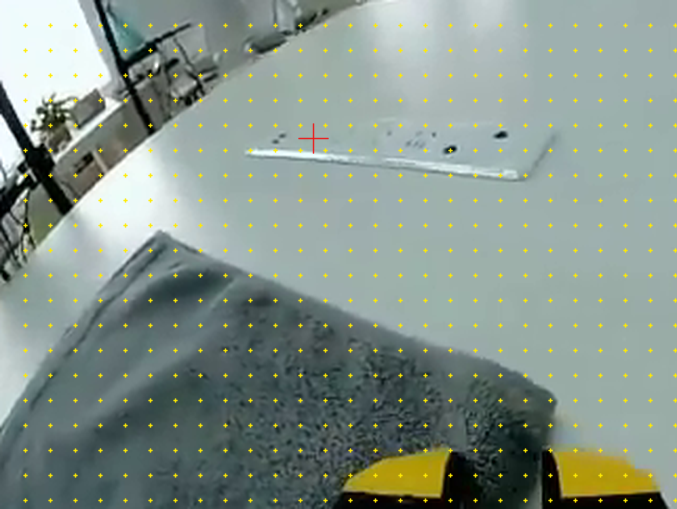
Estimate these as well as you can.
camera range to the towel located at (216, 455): 17.4cm
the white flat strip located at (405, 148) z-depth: 29.7cm
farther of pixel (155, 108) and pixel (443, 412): pixel (155, 108)
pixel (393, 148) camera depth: 30.4cm
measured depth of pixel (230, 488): 15.9cm
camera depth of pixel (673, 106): 21.2cm
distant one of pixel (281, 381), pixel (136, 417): pixel (136, 417)
